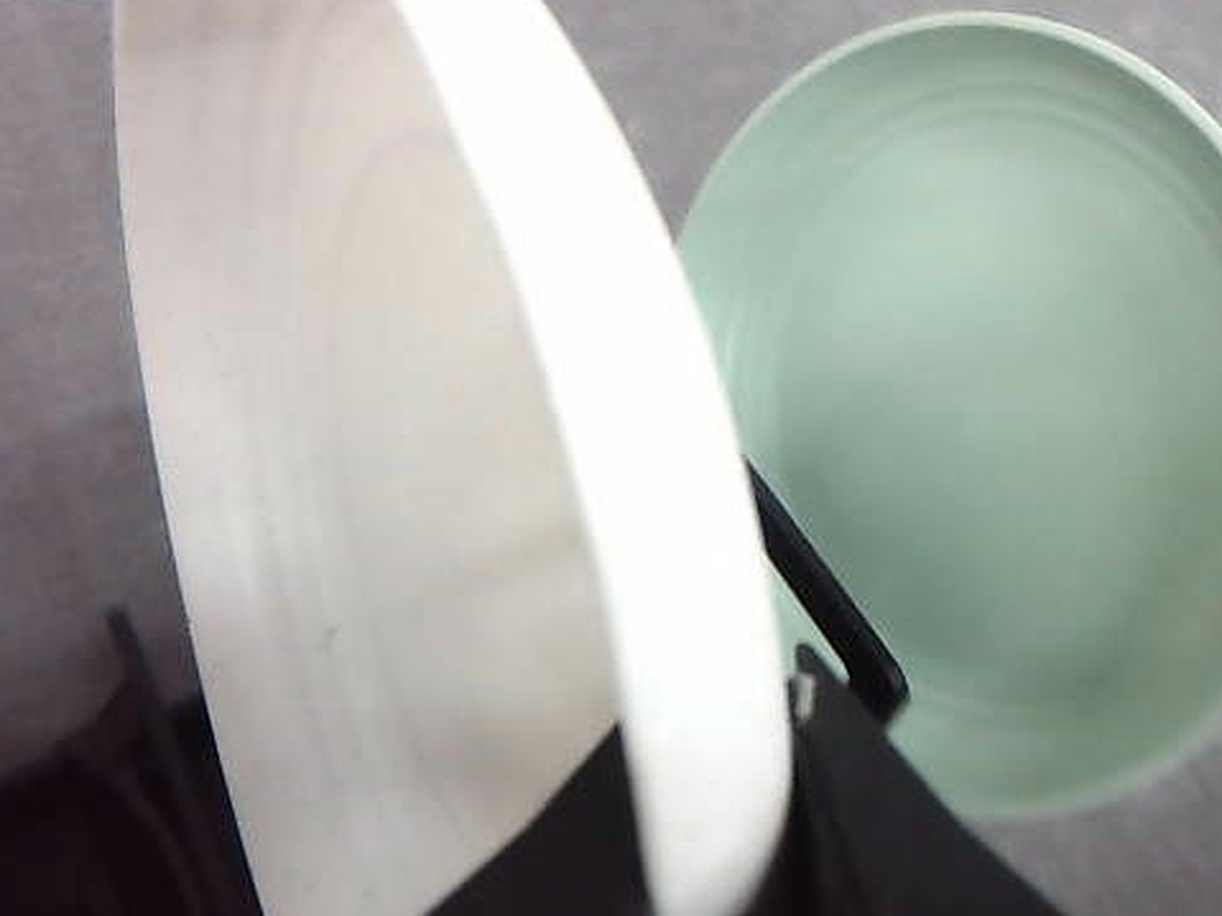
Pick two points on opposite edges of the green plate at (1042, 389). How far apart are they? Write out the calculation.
True size ~ 18.4 cm
Edge pixels: (862, 37), (1215, 725)
Size in pixels = sqrt((1215 - 862)**2 + (725 - 37)**2) = 773 px
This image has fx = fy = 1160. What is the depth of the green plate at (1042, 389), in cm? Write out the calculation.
Distance = focal length * true size / size in pixels = 1160 * 18.4 / 773 = 27.6 cm
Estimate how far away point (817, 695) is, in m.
0.114
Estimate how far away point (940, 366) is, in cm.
32.2
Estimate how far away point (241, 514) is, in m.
0.237
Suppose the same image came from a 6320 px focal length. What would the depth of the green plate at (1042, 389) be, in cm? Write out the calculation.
Distance = focal length * true size / size in pixels = 6320 * 18.4 / 773 = 150.4 cm
